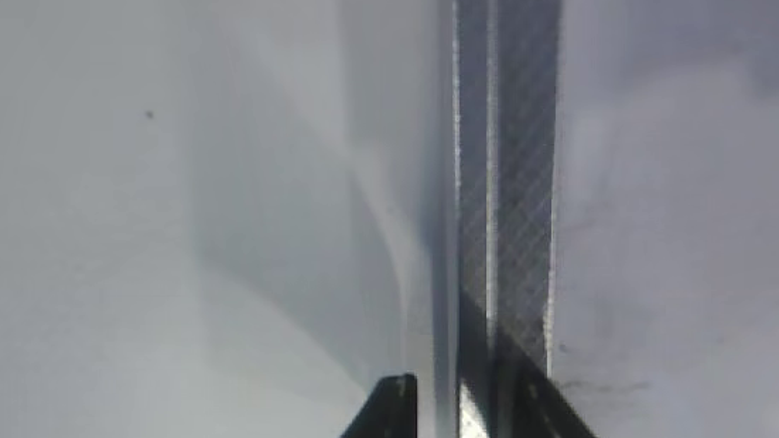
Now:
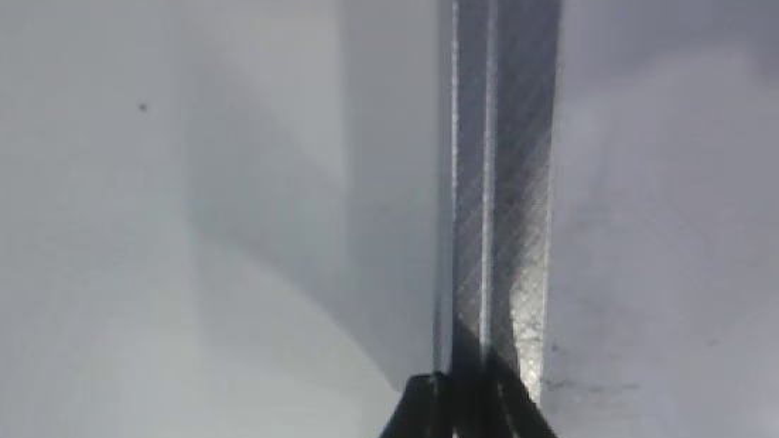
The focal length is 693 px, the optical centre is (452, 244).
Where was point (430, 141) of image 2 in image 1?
[433, 143]
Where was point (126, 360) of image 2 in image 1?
[136, 366]
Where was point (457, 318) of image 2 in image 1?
[463, 318]
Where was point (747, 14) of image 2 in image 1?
[748, 9]
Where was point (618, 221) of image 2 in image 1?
[623, 219]
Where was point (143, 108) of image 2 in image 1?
[150, 117]
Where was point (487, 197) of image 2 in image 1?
[491, 197]
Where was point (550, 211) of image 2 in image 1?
[555, 210]
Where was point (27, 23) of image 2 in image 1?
[35, 33]
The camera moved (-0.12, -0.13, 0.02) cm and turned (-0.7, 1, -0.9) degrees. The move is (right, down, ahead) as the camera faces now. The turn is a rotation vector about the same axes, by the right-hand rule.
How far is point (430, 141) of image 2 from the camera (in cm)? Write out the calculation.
In image 1: (433, 143)
Lens distortion: small
With the camera's turn undone = (433, 143) rotated by (0.7, -1, 0.9) degrees = (423, 134)
Disparity in x = 423 - 430 = -7 px, too small to triangulate
Estimated depth ≈ 11.3 cm
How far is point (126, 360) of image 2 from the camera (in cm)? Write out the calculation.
In image 1: (136, 366)
Lens distortion: small
With the camera's turn undone = (136, 366) rotated by (0.7, -1, 0.9) degrees = (120, 353)
Disparity in y = 353 - 360 = -7 px, too small to triangulate
Estimated depth ≈ 12.0 cm
